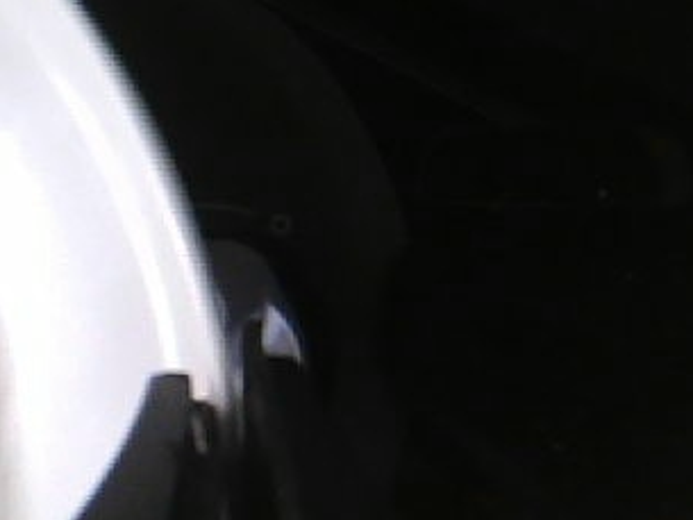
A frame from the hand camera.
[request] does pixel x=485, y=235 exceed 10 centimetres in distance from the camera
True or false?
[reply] true
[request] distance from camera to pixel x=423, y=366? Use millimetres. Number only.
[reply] 176
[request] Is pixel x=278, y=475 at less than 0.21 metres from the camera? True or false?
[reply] true
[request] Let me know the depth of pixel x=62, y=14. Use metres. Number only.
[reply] 0.134
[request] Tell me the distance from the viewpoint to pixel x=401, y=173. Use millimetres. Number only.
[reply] 174
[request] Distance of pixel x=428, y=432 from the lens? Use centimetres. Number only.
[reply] 17.7
